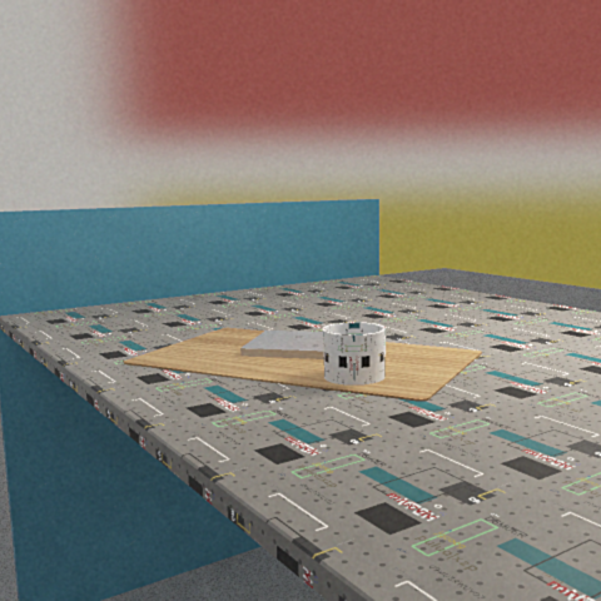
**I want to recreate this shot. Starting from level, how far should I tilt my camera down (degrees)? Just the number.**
10

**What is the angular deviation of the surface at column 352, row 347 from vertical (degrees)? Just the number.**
1

